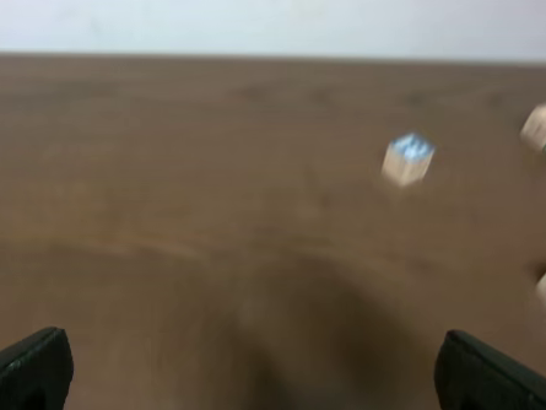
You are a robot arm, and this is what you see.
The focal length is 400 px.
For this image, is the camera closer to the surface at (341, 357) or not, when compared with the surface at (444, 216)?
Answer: yes
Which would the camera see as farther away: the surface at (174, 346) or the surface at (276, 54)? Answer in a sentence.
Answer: Measured from the camera, the farther of the surface at (174, 346) and the surface at (276, 54) is the surface at (276, 54).
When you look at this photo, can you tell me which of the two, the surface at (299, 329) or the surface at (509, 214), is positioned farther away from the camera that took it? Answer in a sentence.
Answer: Comparing how far the surface at (299, 329) and the surface at (509, 214) are from the camera, the farther is the surface at (509, 214).
